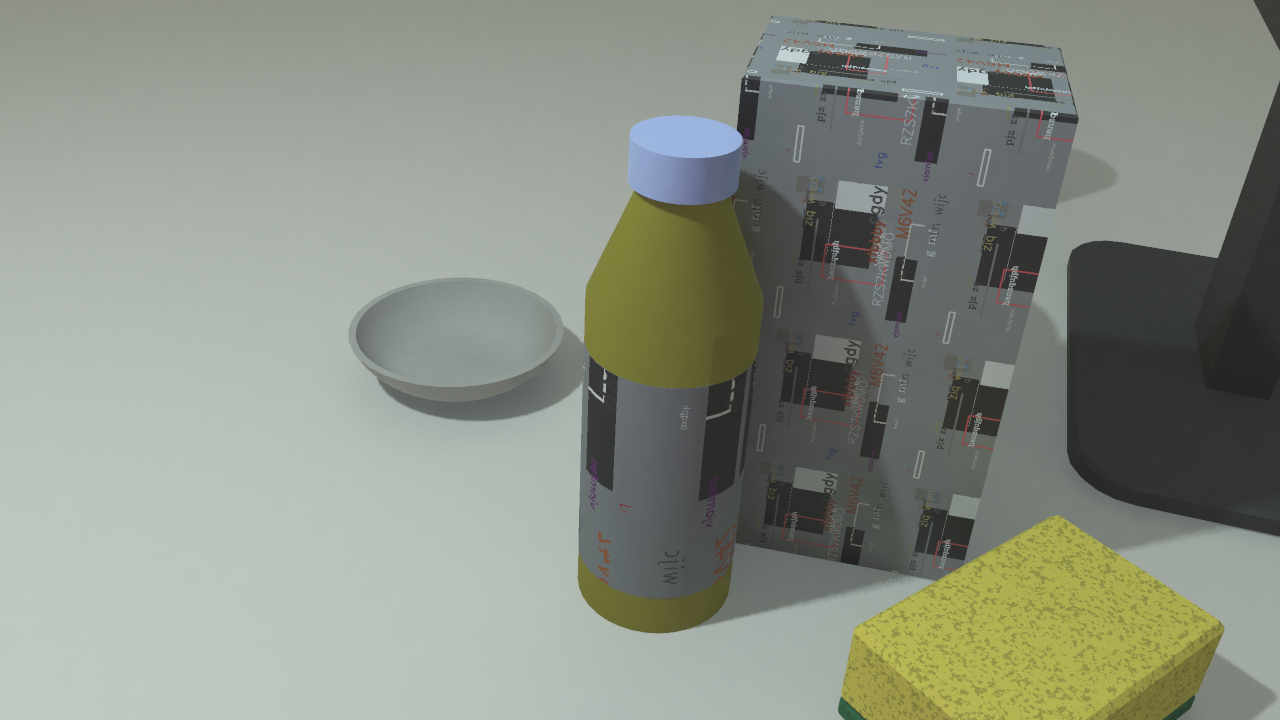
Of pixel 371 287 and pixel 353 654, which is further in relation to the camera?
pixel 371 287

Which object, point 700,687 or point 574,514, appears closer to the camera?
point 700,687

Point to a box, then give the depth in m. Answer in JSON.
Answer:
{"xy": [889, 278], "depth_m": 0.346}

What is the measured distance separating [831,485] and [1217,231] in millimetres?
385

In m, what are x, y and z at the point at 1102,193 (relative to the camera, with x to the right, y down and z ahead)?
(0.271, -0.098, 0.690)

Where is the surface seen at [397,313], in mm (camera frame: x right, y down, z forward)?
(-104, -20, 507)

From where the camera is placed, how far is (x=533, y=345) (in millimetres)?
500

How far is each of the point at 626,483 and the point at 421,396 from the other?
143 millimetres

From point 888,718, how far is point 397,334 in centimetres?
26.9

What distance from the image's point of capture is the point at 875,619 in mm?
334

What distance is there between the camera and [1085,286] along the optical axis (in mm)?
568

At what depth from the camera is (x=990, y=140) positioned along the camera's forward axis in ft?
1.046

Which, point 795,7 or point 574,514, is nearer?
point 574,514

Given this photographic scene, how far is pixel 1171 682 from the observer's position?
0.331 m

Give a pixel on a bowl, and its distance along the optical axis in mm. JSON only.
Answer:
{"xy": [456, 337], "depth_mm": 512}

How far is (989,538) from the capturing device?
421 mm

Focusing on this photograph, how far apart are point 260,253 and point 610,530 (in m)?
0.300

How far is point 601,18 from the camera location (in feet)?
3.086

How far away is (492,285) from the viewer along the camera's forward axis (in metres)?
0.518
